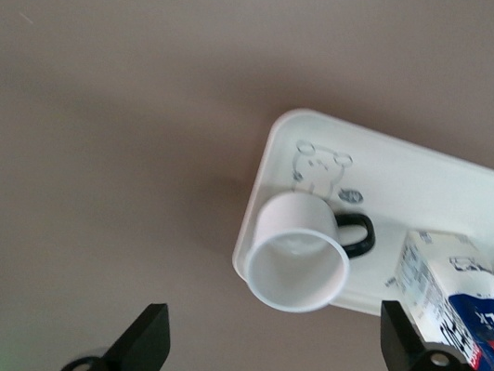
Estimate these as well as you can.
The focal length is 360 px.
Do you know how wide the cup is? Answer in a sentence.

The cup is approximately 0.094 metres in width.

What distance is the tray from the camera at? Answer in a sentence.

The camera sees the tray at a depth of 0.388 metres.

Tell me the distance from the camera to the cup. Answer in a sentence.

The camera is separated from the cup by 0.408 metres.

